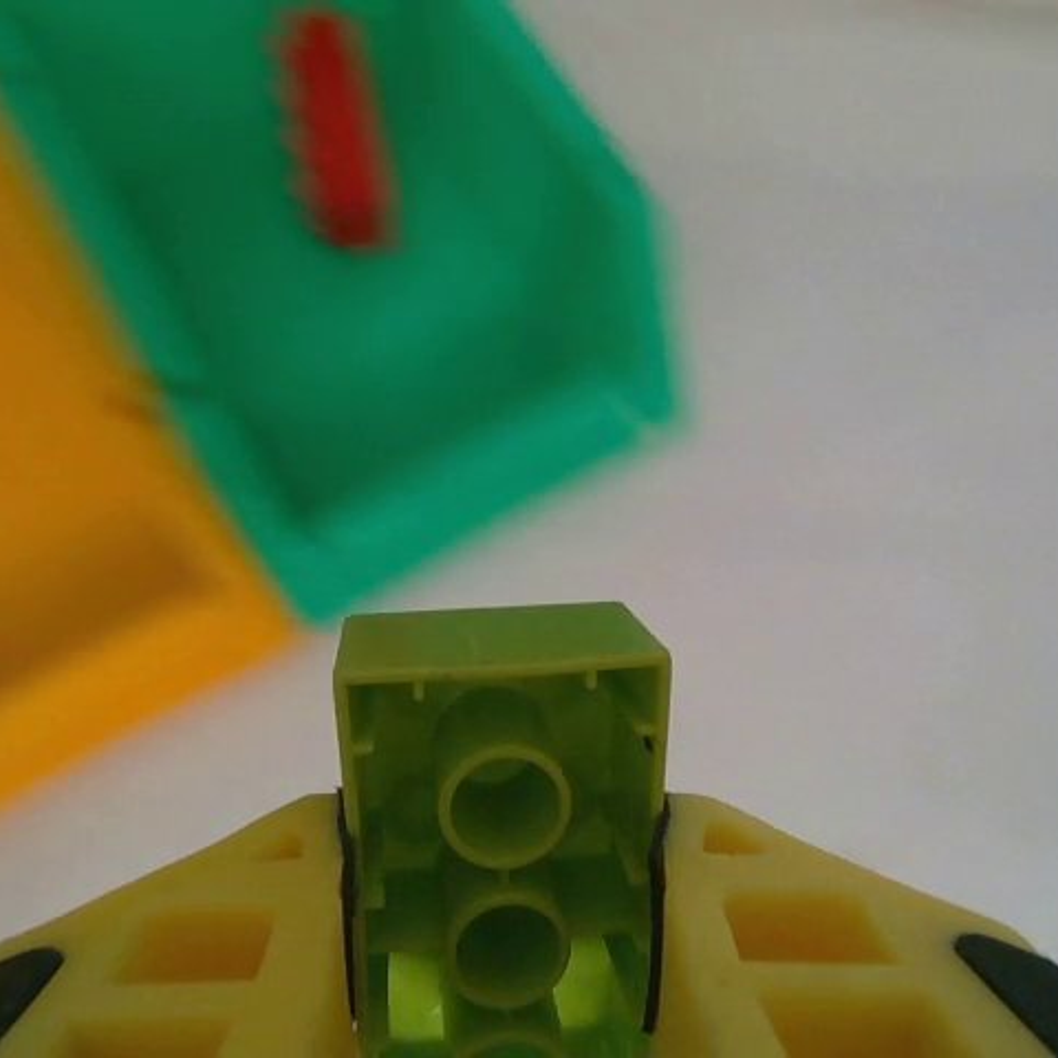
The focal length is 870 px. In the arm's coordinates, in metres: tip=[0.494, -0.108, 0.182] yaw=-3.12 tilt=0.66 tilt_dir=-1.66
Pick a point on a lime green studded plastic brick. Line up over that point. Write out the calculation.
Lime green studded plastic brick: pixel (501, 750)
Spot straight below the gripper: (507, 850)
Gap right in the image ≈ -0.002 m
Gap up in the image ≈ 0.012 m
Image right, in the arm's axes = (cos(yaw), sin(yaw)) = (cos(-3.12), sin(-3.12)) = (-1.000, -0.022)
Image up, in the arm's axes = (-sin(yaw), cos(yaw)) = (0.022, -1.000)
Move = gap right × image right + gap up × image up = -0.002 × (-1.000, -0.022) + 0.012 × (0.022, -1.000) = (0.002, -0.012) m
Target = tip + move = (0.494, -0.108) + (0.002, -0.012) = (0.496, -0.120) m
Length of the move = √(0.002² + (-0.012)²) = 0.012 m
Lined up to begin with (within 0.02 m)? 0.012 < 0.02, so yes
